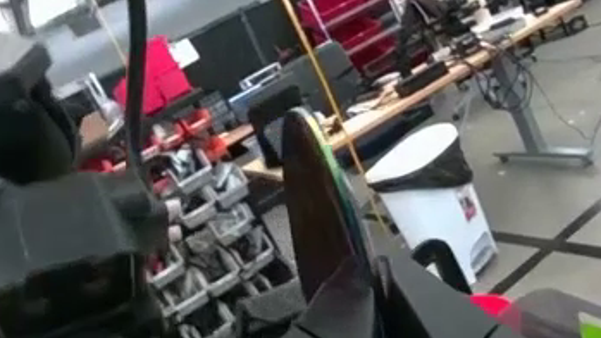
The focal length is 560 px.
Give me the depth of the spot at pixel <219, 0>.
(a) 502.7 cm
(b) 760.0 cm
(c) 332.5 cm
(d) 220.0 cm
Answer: a
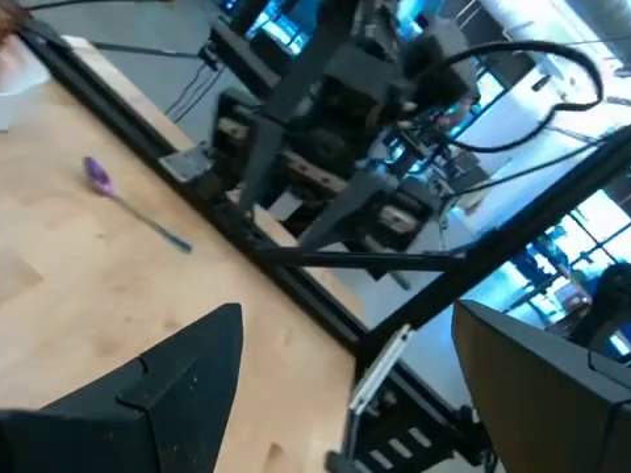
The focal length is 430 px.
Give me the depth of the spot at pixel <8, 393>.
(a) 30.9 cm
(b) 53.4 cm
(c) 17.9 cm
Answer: a
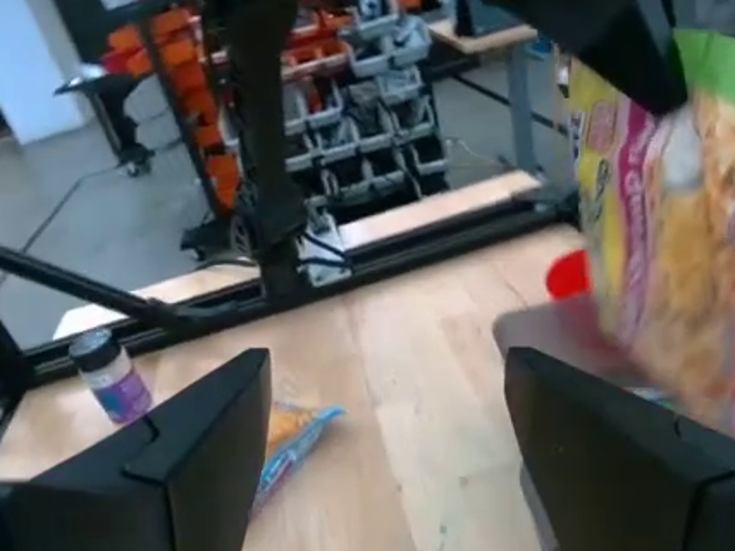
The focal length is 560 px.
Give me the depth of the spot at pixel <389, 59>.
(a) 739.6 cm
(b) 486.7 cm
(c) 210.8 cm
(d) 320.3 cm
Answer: c
